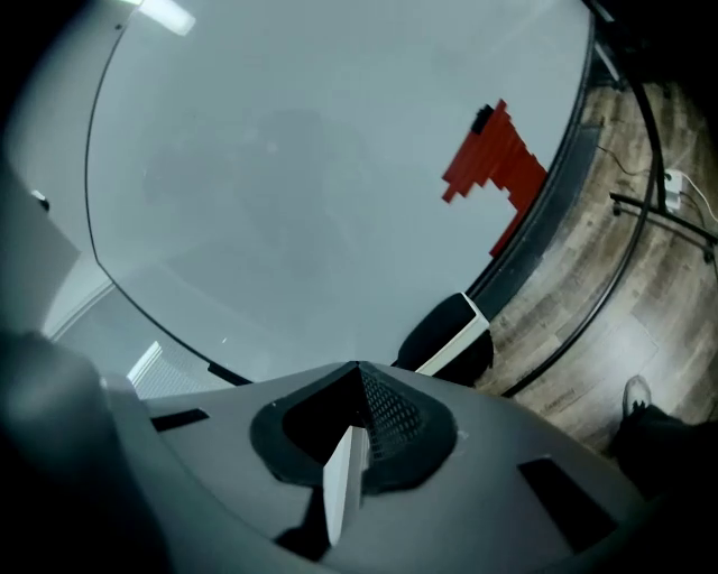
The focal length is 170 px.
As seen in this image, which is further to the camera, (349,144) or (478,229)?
(478,229)

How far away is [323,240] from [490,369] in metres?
0.990

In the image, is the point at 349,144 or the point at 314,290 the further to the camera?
the point at 314,290

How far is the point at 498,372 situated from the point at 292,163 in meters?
1.034

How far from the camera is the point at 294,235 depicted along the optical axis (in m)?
0.138

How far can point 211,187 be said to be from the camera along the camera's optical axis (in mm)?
112

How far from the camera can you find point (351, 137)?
0.102 m

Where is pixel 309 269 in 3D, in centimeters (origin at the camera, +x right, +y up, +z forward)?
(-4.6, 1.3, 15.5)

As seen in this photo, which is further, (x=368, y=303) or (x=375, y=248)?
(x=368, y=303)

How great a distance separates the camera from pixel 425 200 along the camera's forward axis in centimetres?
12.5

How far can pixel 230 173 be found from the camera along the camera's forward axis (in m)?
0.108

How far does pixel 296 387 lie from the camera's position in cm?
6.9

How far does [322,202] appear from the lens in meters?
0.126

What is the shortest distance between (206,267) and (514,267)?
0.318 meters

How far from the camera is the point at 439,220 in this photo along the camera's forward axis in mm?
132

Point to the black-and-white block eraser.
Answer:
(451, 338)

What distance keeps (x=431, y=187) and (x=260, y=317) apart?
220 mm

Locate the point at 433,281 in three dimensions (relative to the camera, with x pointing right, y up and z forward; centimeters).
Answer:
(7.5, 0.2, 16.1)
